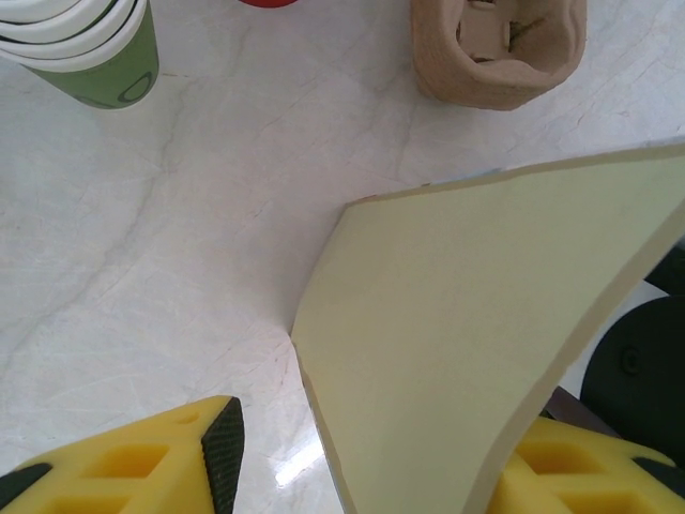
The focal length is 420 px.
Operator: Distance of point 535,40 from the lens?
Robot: 29.0 centimeters
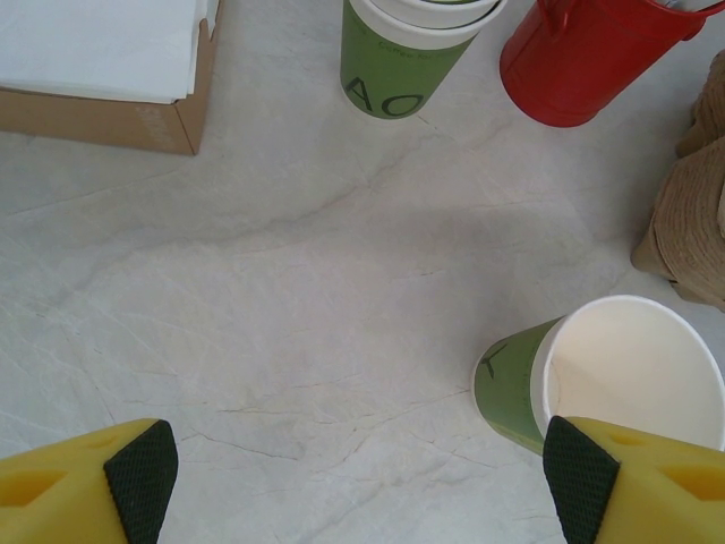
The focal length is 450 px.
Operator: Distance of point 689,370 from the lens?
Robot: 20.6 centimeters
